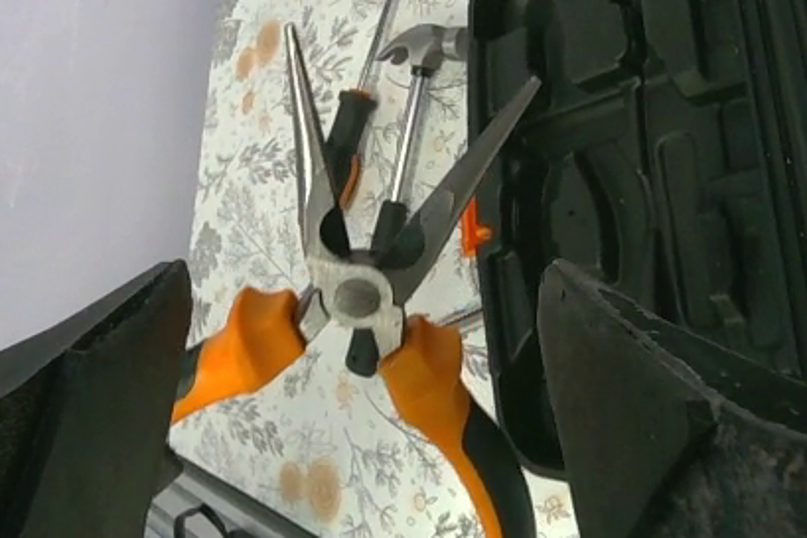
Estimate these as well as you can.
A rope from the camera is just long enough to reach the pliers at pixel column 362, row 286. Would it reach the screwdriver at pixel column 356, row 103 too? Answer: no
To centre the case at pixel column 768, row 20 in a zoomed-in view, which direction should the image itself be dragged, left or right? Answer: left
